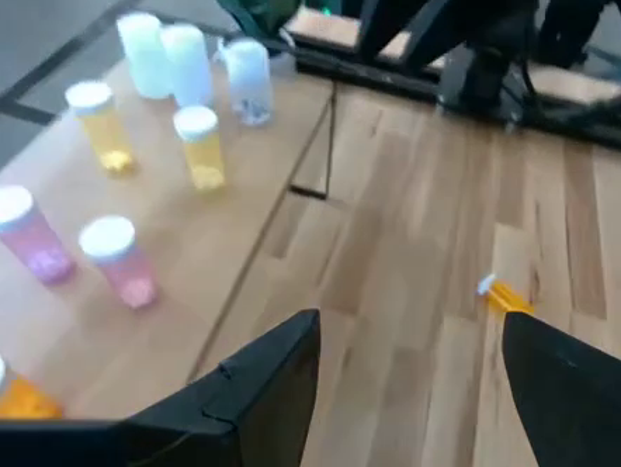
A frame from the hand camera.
Query: So, the yellow medicine bottle @ (90, 96) or the pink bottle @ (3, 207), which would you say is closer to the gripper's fingertips?
Result: pink bottle
Query: If the goal is to move the gripper away from the white cap @ (110, 234), is the correct sideways direction left or right?
Result: right
Query: Looking at this image, if the gripper moves 0.069 m forward, will the fingertips travel beyond the white cap @ (110, 234)? Return a boolean.
Result: false
Query: On screen, relative to the yellow medicine bottle @ (90, 96), is the white cap @ (110, 234) up or down?
Result: down
